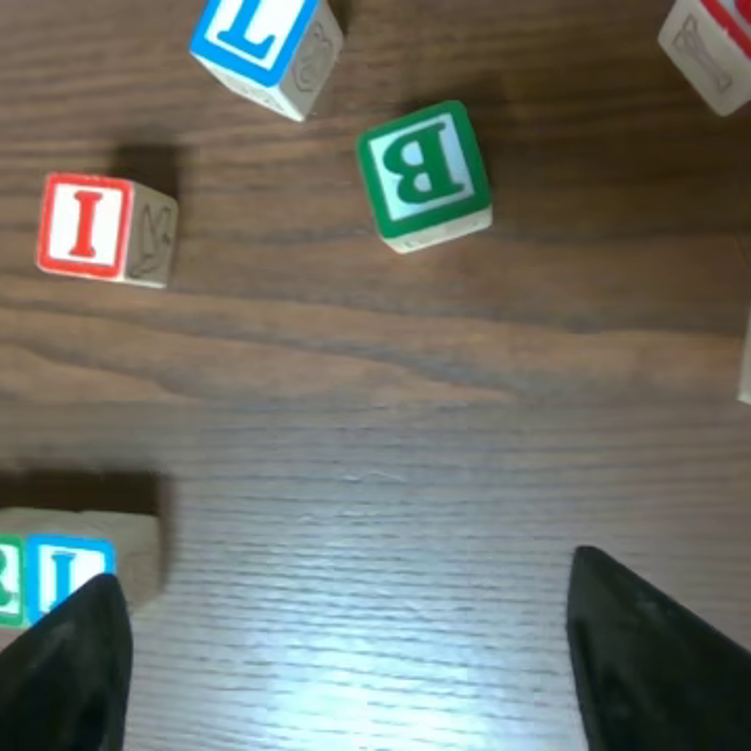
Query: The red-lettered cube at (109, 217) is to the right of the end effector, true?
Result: no
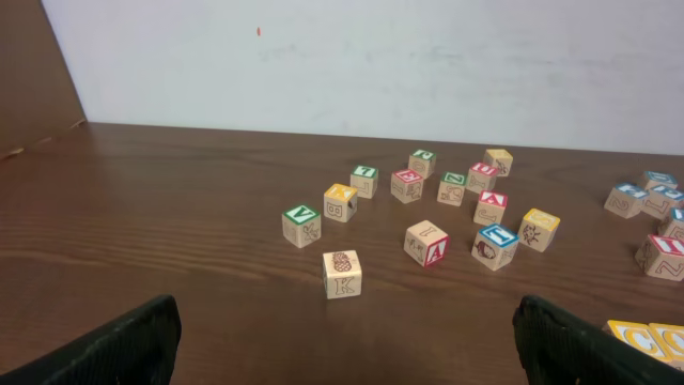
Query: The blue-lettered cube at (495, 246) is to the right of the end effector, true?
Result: yes
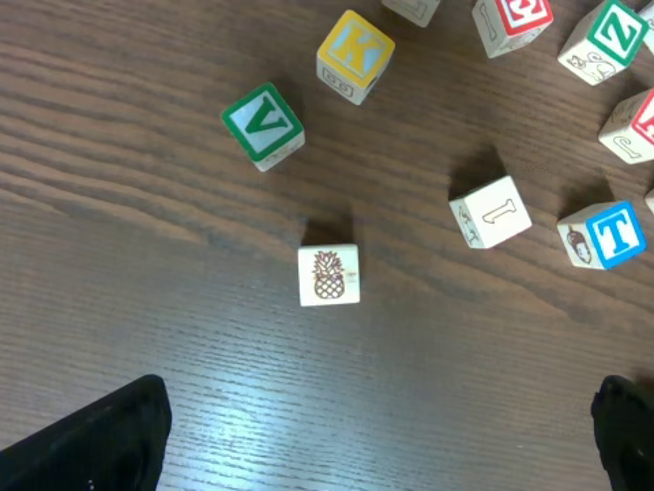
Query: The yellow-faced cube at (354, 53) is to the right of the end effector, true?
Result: no
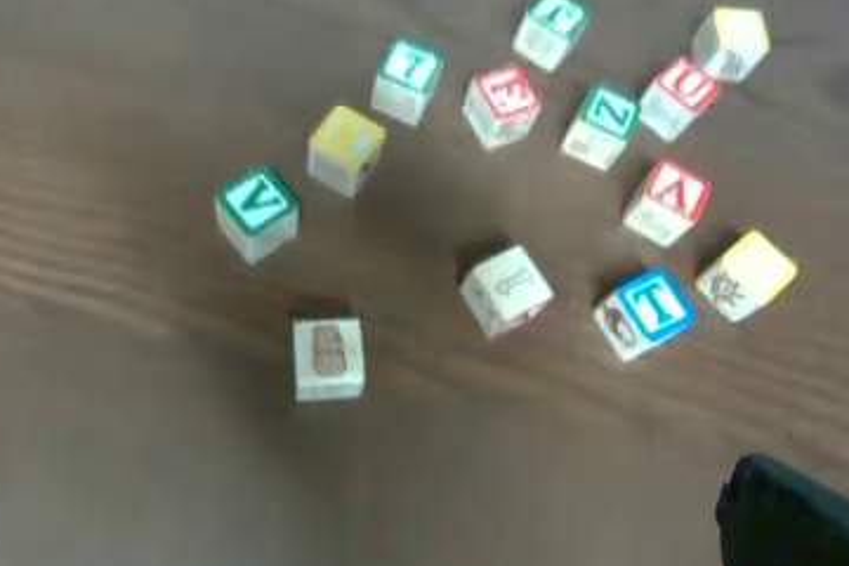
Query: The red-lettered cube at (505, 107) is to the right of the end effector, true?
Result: yes
